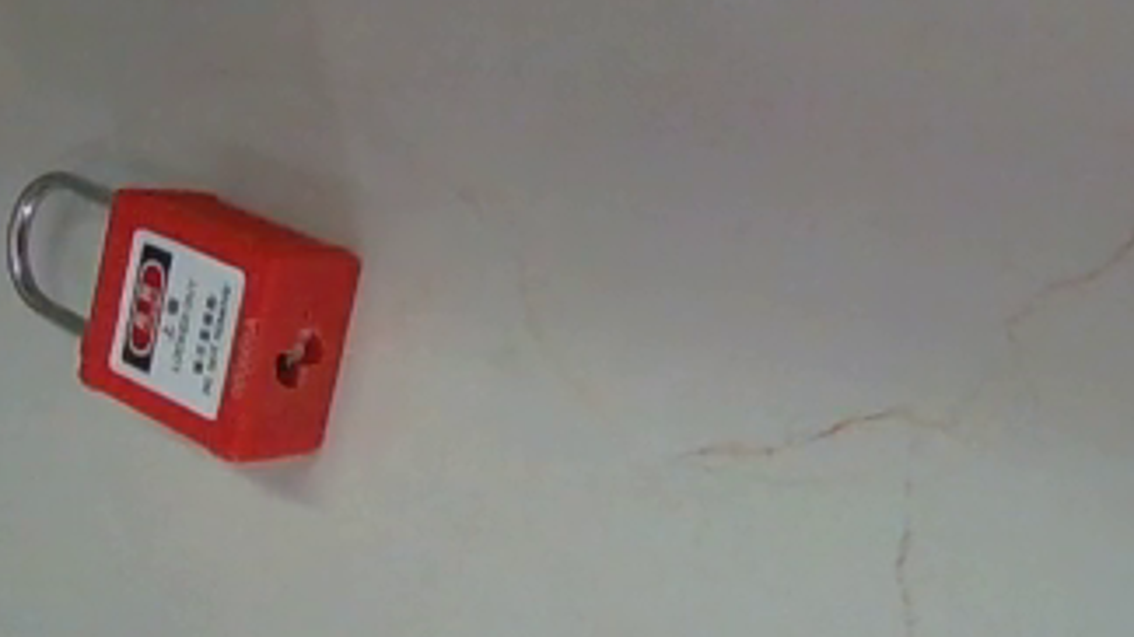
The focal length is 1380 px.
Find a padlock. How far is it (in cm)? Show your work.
Pixel: (211, 334)
Edge pixels: (134, 406), (217, 202)
Apparent span = √((217 − 134)² + (406 − 202)²) = 220 px
True span ≈ 4.0 cm
Depth = focal length × true span ÷ apparent span = 1380 × 4.0 ÷ 220 = 25.1 cm
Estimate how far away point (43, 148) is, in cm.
29.3
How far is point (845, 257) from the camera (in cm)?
20.3
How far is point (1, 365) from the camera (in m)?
0.299
